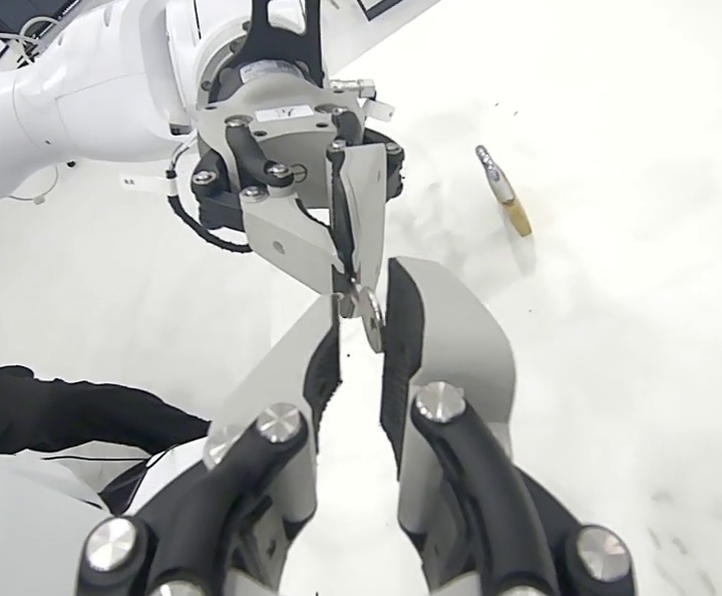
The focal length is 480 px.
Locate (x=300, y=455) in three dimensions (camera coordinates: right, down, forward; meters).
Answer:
(-0.010, 0.027, 0.083)

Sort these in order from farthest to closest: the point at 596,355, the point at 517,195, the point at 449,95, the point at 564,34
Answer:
the point at 449,95
the point at 564,34
the point at 517,195
the point at 596,355

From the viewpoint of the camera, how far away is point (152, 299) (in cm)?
205.8

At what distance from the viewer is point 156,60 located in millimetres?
304

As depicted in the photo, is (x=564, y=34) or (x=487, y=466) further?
(x=564, y=34)

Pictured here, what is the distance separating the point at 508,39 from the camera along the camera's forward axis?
0.425 m

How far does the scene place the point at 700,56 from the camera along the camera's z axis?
0.312 metres

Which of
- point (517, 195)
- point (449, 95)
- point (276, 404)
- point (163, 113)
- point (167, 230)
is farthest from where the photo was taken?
point (167, 230)

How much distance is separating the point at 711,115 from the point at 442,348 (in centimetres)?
30.4

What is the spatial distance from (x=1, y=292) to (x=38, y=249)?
16.44 inches

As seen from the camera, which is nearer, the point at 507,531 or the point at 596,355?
the point at 507,531

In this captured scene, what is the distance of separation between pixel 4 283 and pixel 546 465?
12.724ft

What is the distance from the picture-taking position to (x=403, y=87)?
0.485 meters

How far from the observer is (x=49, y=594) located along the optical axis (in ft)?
1.135

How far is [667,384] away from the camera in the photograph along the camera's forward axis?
23.6 cm

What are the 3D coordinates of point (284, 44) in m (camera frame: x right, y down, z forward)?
(-0.037, -0.128, 0.236)

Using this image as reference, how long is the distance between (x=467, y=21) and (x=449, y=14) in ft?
0.115

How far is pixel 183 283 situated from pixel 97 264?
0.886 meters

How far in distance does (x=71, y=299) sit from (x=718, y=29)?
2.826 metres

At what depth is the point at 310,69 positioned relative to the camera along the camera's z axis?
9.72 inches

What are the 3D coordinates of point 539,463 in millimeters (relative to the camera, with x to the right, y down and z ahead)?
(95, 86, 251)

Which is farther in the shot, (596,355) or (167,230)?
(167,230)

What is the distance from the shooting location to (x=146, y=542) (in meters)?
0.070
